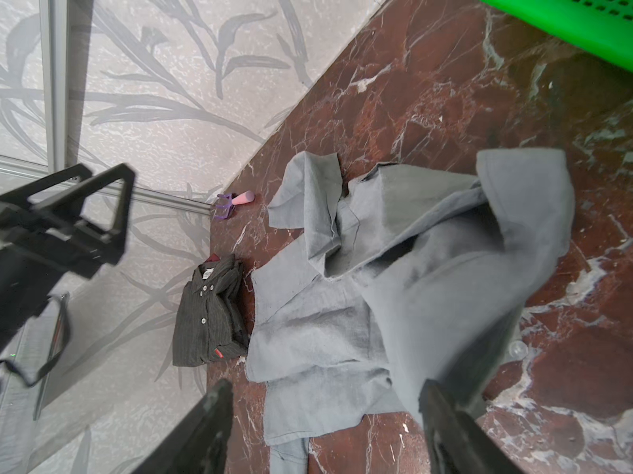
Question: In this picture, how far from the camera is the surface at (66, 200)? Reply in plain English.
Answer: The range from the camera to the surface at (66, 200) is 217 mm.

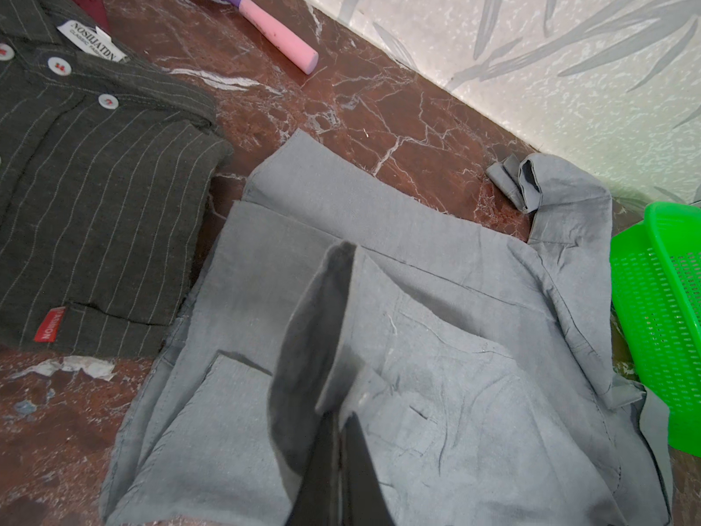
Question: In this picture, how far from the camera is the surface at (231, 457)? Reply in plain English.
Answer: The range from the camera to the surface at (231, 457) is 218 mm.

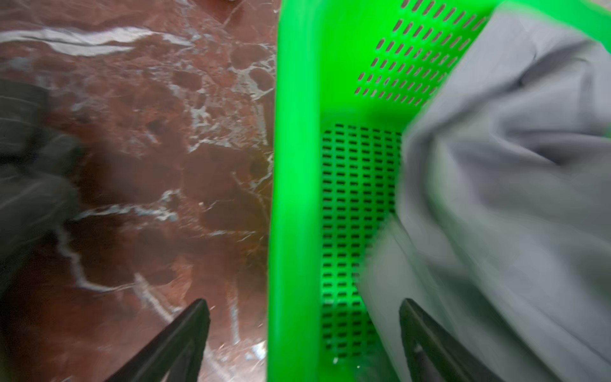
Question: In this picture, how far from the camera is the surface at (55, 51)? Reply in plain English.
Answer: The range from the camera to the surface at (55, 51) is 138 mm.

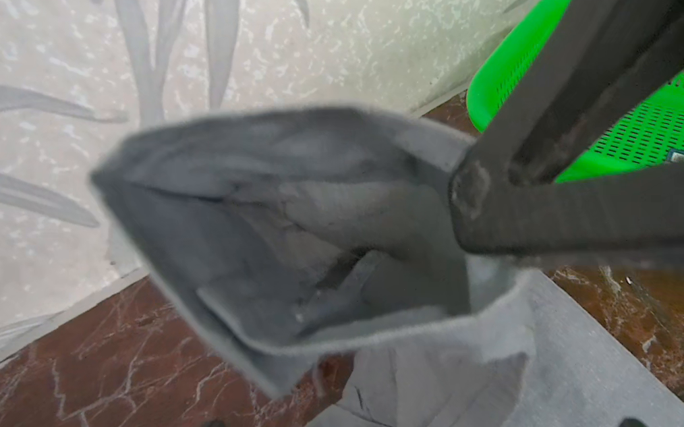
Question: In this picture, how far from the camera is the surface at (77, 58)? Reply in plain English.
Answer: The range from the camera to the surface at (77, 58) is 374 mm.

